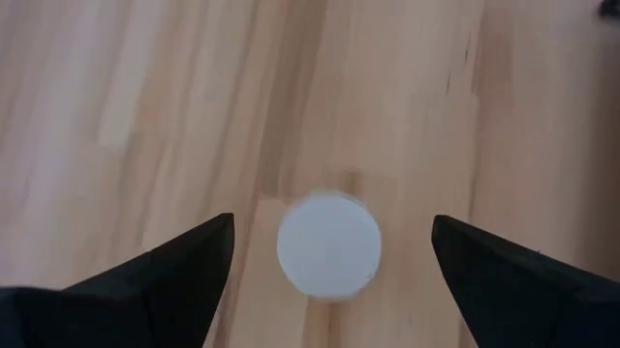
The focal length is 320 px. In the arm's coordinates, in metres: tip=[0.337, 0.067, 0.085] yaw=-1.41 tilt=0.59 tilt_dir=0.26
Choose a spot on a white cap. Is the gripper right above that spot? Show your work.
White cap: pixel (330, 235)
Where the gripper would land: (339, 235)
Offset right in the image ≈ -0.004 m
Offset up in the image ≈ 0.001 m
Image right, in the arm's axes = (cos(yaw), sin(yaw)) = (cos(-1.41), sin(-1.41)) = (0.160, -0.987)
Image up, in the arm's axes = (-sin(yaw), cos(yaw)) = (0.987, 0.160)
Move = offset right × image right + offset up × image up = -0.004 × (0.160, -0.987) + 0.001 × (0.987, 0.160) = (0.000, 0.004) m
Goal = tip + move = (0.337, 0.067) + (0.000, 0.004) = (0.337, 0.071) m
Length of the move = √(0.000² + 0.004²) = 0.004 m
Lined up (within 0.02 m)? 0.004 < 0.02, so yes
